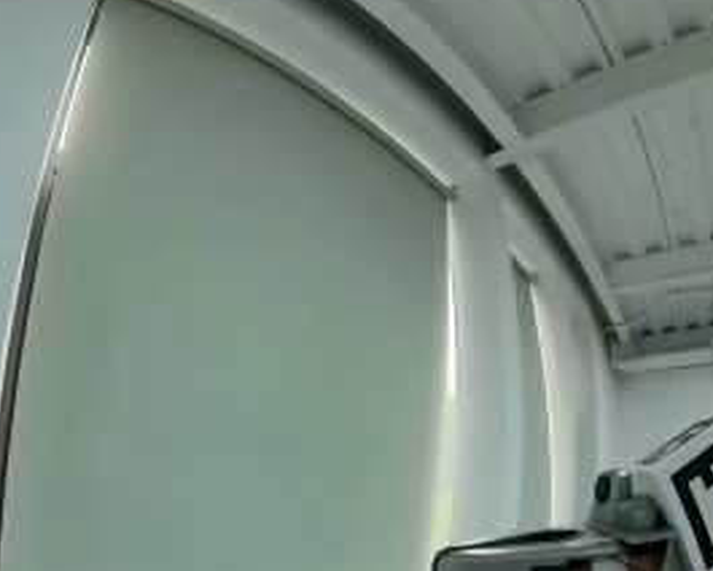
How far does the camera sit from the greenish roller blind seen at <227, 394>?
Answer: The depth of the greenish roller blind seen at <227, 394> is 2.6 feet.
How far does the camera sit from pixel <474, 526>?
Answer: The depth of pixel <474, 526> is 4.5 feet.
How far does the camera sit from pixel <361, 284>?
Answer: The depth of pixel <361, 284> is 4.3 feet.
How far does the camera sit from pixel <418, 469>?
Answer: The depth of pixel <418, 469> is 4.2 feet.
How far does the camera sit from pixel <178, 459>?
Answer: The depth of pixel <178, 459> is 2.2 feet.
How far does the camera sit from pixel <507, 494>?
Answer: The depth of pixel <507, 494> is 4.7 feet.
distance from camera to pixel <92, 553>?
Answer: Pixel <92, 553> appears at a camera distance of 1.6 feet.
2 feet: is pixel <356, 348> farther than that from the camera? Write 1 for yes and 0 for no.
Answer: 1
